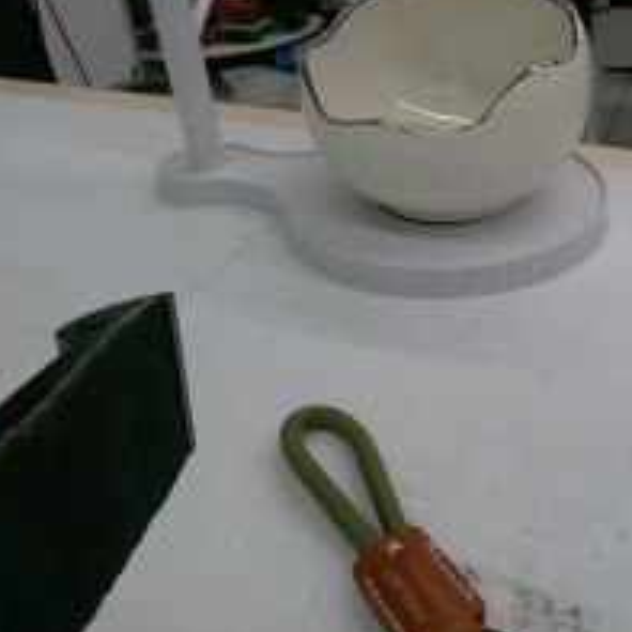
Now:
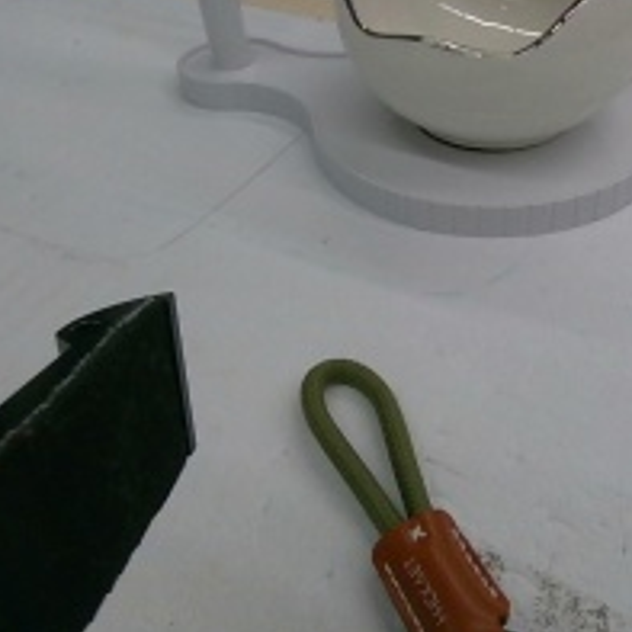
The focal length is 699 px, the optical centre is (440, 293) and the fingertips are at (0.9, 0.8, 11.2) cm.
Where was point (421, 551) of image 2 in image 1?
[399, 562]
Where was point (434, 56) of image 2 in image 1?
[392, 136]
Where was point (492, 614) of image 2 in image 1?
[469, 613]
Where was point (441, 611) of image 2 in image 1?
[420, 611]
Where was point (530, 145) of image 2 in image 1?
[486, 216]
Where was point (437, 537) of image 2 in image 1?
[414, 549]
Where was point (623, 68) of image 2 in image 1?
[561, 143]
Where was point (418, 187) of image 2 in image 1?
[384, 257]
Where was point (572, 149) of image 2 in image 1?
[523, 218]
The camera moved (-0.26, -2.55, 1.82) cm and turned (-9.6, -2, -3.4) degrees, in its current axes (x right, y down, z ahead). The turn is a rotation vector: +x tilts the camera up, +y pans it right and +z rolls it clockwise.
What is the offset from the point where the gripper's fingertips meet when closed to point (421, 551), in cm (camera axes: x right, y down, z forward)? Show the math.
Match in image 1: (399, 562)
Lens distortion: small
With the camera's turn undone = (399, 562) rotated by (9.6, 2, 3.4) degrees = (413, 432)
Shift in y = 432 - 551 = -119 px
Pixels from centre = 432 - 293 = 139 px
Depth = (focal length * move down - pixels from centre * move ahead) / shift = (699 * (-2.55) - 139 * 1.82) / (-119) = (-1782.45 - 252.98) / (-119) = -2035.43 / (-119) = 17.1 cm
Right of the camera = (x - centre x) * depth / focal length = (421 - 440) * 17.1 / 699 = -0.5 cm
Down from the camera = (y - centre y) * depth / focal length = (551 - 293) * 17.1 / 699 = 6.3 cm
Offset = (right, down, depth) - fingertips = (-0.5, 6.3, 17.1) - (0.9, 0.8, 11.2) = (-1.4, 5.5, 5.9) cm
Between the fingers? no
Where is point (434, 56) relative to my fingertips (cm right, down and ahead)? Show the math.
Match in image 1: (392, 136)
Lens distortion: small
With the camera's turn undone = (392, 136) rotated by (9.6, 2, 3.4) degrees = (428, 5)
Shift in y = 5 - 56 = -51 px
Pixels from centre = 5 - 293 = -288 px
Depth = (focal length * move down - pixels from centre * move ahead) / shift = (699 * (-2.55) - (-288) * 1.82) / (-51) = (-1782.45 - (-524.16)) / (-51) = -1258.29 / (-51) = 24.7 cm
Right of the camera = (x - centre x) * depth / focal length = (434 - 440) * 24.7 / 699 = -0.2 cm
Down from the camera = (y - centre y) * depth / focal length = (56 - 293) * 24.7 / 699 = -8.4 cm
Offset = (right, down, depth) - fingertips = (-0.2, -8.4, 24.7) - (0.9, 0.8, 11.2) = (-1.1, -9.2, 13.5) cm
Between the fingers? no
